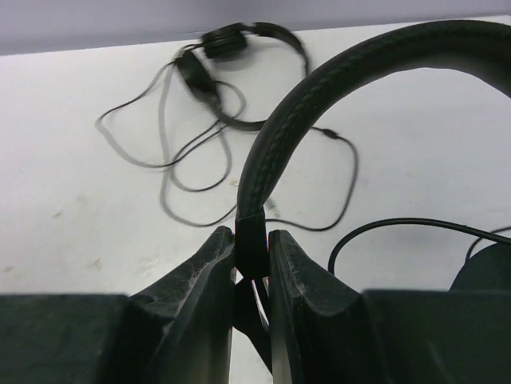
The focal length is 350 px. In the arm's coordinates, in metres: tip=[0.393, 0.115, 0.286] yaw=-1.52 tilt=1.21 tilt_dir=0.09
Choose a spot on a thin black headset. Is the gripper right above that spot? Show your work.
Thin black headset: pixel (222, 44)
Where the gripper would land: (251, 233)
Gap right in the image ≈ -0.072 m
Gap up in the image ≈ 0.313 m
Image right, in the arm's axes = (cos(yaw), sin(yaw)) = (cos(-1.52), sin(-1.52)) = (0.051, -0.999)
Image up, in the arm's axes = (-sin(yaw), cos(yaw)) = (0.999, 0.051)
Move = gap right × image right + gap up × image up = -0.072 × (0.051, -0.999) + 0.313 × (0.999, 0.051) = (0.309, 0.088) m
New position = tip + move = (0.393, 0.115) + (0.309, 0.088) = (0.702, 0.203) m
Distance to move = √(0.309² + 0.088²) = 0.321 m
Lined up (within 0.02 m)? 0.321 ≥ 0.02, so no
